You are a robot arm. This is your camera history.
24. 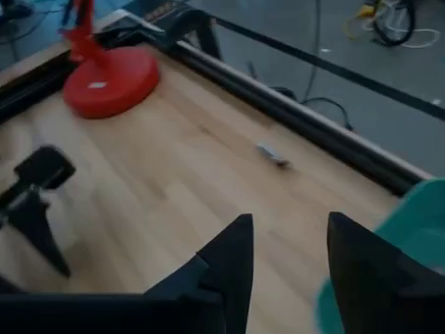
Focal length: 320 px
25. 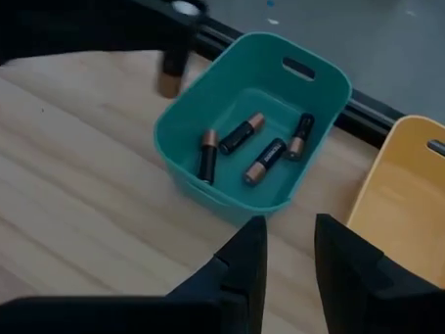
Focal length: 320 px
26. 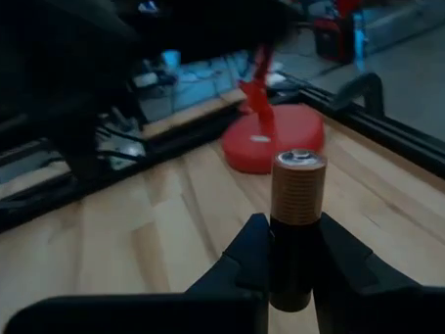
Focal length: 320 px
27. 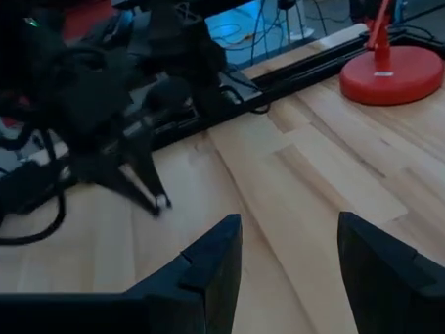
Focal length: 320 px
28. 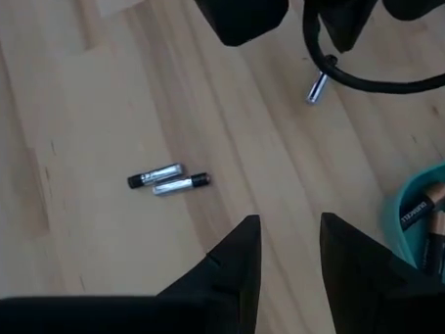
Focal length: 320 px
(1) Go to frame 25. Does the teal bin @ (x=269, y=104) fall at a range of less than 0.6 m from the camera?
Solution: Yes.
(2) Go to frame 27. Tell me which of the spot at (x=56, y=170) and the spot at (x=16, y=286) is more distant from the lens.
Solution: spot at (x=16, y=286)
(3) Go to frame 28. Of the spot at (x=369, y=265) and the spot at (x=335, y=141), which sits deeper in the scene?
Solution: spot at (x=335, y=141)
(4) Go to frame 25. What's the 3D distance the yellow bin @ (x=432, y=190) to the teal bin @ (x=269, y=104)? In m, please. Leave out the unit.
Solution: 0.17
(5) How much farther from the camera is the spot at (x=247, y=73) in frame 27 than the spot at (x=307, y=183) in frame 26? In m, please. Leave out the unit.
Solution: 0.56
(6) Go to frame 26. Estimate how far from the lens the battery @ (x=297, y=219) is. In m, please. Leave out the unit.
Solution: 0.08
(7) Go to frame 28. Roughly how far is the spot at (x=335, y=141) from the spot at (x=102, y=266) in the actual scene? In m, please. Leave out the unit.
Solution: 0.21
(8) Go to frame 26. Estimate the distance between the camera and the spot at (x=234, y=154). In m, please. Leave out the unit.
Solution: 0.43
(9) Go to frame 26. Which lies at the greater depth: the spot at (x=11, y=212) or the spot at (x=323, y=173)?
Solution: spot at (x=11, y=212)
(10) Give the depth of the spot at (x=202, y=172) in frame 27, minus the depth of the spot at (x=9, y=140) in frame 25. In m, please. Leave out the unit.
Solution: 0.17
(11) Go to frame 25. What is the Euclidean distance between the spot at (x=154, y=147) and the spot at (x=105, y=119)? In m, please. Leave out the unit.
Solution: 0.05
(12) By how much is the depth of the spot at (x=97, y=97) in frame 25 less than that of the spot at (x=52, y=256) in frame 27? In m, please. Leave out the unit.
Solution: 0.11
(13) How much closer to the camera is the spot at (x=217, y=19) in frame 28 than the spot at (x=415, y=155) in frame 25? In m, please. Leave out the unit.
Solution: 0.10
